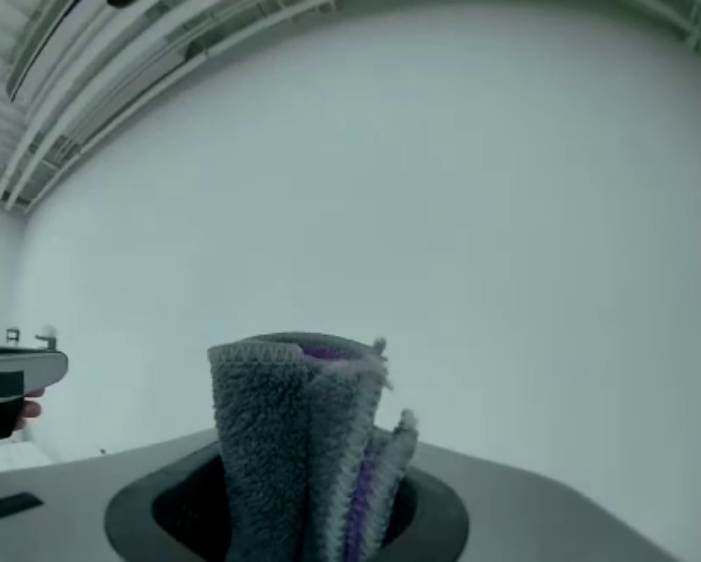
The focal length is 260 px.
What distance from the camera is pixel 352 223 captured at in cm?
63.5

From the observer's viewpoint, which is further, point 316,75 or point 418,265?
point 316,75

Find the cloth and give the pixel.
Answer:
(289, 469)

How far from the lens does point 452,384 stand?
0.49 metres

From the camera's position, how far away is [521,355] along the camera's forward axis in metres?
0.48

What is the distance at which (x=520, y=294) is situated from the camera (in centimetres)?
51.8

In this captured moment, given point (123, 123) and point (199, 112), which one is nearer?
point (199, 112)

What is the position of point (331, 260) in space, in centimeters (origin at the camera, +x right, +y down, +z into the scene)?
(-4.4, -4.9, 61.8)

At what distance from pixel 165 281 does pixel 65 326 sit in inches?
35.48

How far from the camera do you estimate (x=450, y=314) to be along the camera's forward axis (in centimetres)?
53.4

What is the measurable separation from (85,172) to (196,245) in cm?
162.0

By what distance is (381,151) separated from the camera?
677mm

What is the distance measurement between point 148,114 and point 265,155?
3.769 feet

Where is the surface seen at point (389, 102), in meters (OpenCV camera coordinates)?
(0.139, -0.544, 0.723)

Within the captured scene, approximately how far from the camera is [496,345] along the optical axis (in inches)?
19.69

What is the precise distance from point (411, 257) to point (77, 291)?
1.55m

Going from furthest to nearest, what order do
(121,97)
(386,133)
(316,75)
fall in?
(121,97)
(316,75)
(386,133)

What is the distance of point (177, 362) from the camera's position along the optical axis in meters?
0.62
